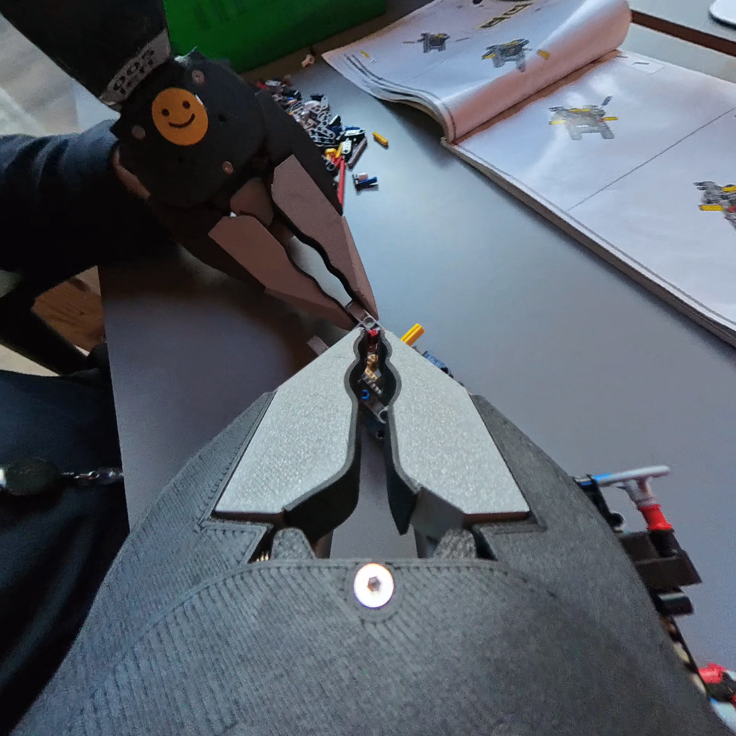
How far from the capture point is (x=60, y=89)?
2.577 meters

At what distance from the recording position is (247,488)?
2.73 inches

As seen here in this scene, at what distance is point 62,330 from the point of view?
3.037 ft

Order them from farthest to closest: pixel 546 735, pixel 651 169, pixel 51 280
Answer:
pixel 51 280 > pixel 651 169 > pixel 546 735

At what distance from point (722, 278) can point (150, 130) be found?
0.324 m

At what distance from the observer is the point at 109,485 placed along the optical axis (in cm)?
26.2

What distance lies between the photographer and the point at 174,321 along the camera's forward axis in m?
0.265

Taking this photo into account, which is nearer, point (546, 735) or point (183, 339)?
point (546, 735)

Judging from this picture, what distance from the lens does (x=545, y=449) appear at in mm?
173

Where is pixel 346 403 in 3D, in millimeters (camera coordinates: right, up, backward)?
(-6, -10, -93)

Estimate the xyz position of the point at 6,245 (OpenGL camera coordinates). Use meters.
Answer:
(-0.313, 0.107, -0.285)

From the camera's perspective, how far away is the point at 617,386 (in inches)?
7.01

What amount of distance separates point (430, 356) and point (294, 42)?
49.3 centimetres

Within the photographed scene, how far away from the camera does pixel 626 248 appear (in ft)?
0.676

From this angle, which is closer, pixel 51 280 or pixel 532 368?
pixel 532 368

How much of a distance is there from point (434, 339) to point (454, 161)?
18.0cm

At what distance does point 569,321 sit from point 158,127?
0.250 meters
